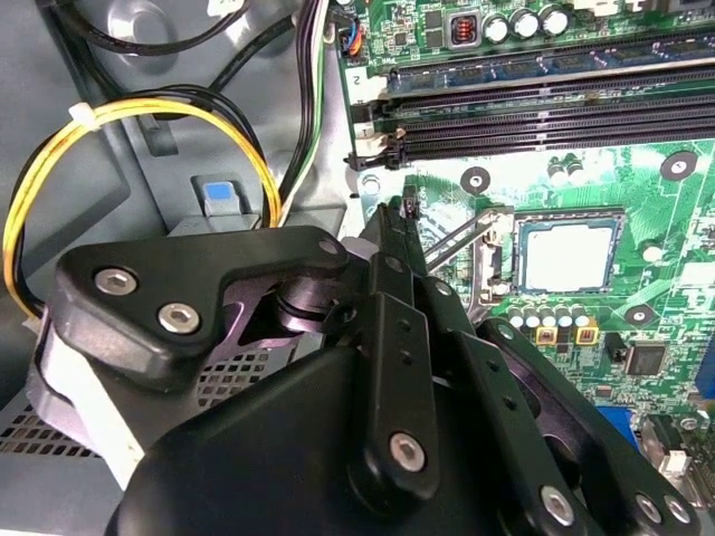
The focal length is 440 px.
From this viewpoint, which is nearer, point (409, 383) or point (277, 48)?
point (409, 383)

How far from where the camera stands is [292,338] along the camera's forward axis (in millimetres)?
112

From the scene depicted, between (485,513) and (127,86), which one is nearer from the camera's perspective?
(485,513)

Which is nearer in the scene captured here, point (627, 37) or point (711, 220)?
point (627, 37)

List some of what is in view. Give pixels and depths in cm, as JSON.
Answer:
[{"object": "thin metal lever", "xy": [458, 247], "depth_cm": 19.4}]

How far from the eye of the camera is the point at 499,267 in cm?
20.2

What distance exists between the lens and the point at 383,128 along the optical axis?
6.72 inches

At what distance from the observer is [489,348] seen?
0.340 ft

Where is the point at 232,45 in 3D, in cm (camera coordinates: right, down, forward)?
(-5.0, -8.8, 17.7)

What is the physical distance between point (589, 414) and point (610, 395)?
0.551 ft

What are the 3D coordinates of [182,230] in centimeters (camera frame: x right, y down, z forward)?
(-8.5, -1.7, 21.6)

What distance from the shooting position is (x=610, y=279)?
0.640ft

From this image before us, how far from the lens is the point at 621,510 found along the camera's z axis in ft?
0.259

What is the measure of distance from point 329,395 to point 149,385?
2.9 centimetres

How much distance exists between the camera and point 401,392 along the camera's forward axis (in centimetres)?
7.5

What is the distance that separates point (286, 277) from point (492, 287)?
0.133m

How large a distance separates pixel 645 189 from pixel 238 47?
0.172m

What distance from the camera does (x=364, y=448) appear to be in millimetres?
63
